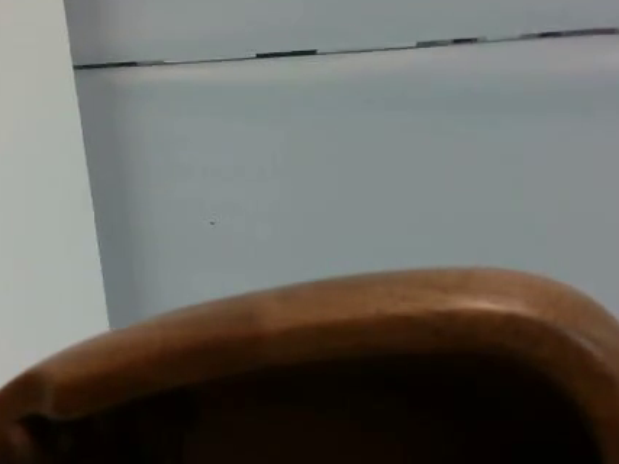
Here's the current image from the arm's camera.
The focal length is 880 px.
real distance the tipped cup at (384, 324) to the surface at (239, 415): 0.03m
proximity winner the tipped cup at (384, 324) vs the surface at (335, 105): the tipped cup at (384, 324)
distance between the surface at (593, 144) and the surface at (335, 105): 0.15m
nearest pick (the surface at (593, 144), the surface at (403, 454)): the surface at (403, 454)
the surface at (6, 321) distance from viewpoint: 0.54m
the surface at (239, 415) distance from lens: 0.12m
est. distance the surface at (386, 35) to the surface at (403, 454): 0.44m
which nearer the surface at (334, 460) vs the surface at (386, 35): the surface at (334, 460)
